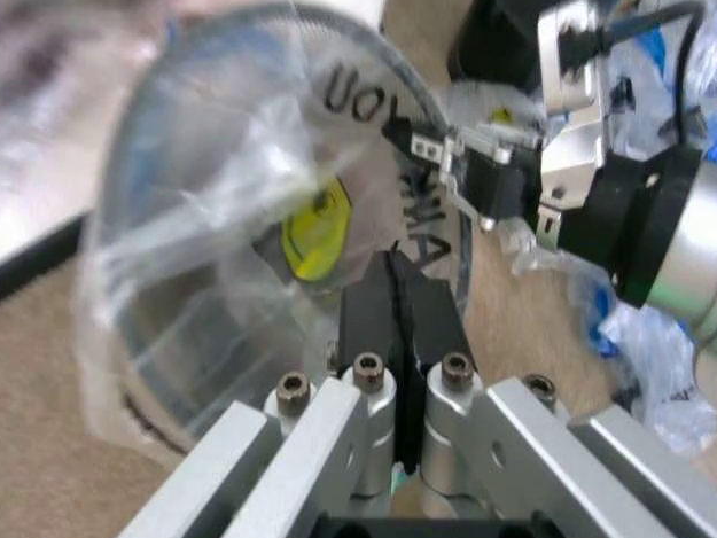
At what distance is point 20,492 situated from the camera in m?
0.44

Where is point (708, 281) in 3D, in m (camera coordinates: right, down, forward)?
(0.181, 0.005, 0.192)

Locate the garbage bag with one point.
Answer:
[223,166]

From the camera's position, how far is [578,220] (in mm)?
222

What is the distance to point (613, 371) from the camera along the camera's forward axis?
674 millimetres

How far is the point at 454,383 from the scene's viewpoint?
88 mm

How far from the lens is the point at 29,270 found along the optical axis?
0.50 m

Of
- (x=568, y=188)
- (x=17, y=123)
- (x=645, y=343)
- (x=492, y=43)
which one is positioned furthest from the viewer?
(x=492, y=43)

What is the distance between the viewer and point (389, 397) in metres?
0.09

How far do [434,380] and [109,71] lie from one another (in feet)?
1.51

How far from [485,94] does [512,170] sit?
1.815ft

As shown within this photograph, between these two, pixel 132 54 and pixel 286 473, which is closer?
pixel 286 473

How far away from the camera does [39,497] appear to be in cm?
44.3

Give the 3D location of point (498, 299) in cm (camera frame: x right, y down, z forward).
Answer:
(25.6, 4.3, 67.8)

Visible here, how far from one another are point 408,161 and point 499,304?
17.71 inches

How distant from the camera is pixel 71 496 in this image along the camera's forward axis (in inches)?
17.68

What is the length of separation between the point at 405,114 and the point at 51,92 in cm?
35.6

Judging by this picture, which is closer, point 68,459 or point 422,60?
point 68,459
